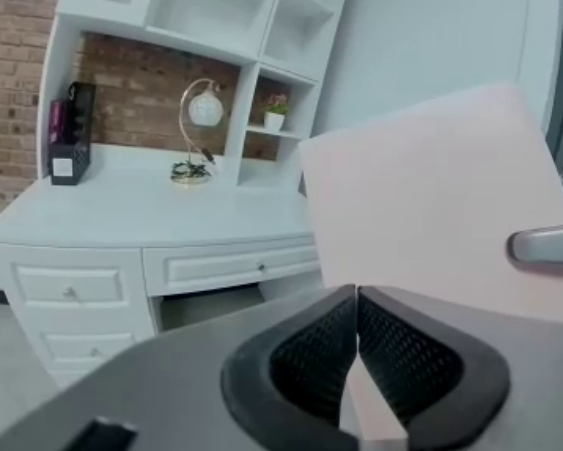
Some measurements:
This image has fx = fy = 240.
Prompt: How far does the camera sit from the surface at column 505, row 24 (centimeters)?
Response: Somewhere near 33.4 cm.

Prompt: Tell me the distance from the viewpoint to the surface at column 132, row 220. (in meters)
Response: Roughly 0.615 m from the viewpoint.

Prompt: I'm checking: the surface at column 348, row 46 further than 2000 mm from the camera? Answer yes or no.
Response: no

